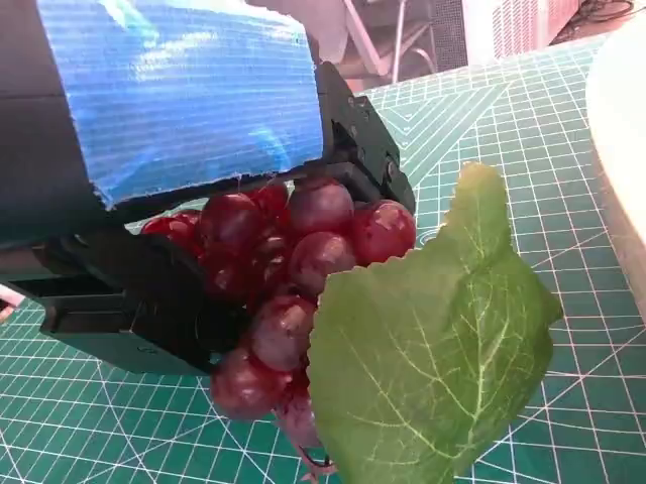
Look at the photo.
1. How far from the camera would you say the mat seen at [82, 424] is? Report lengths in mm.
about 152 mm
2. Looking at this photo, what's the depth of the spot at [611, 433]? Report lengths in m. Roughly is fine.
about 0.10 m
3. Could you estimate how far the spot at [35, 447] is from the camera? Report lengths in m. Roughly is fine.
about 0.15 m
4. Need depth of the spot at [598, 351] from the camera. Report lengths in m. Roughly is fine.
about 0.11 m
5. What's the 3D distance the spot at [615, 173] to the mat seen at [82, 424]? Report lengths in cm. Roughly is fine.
about 19 cm
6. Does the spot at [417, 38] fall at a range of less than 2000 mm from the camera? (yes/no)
yes
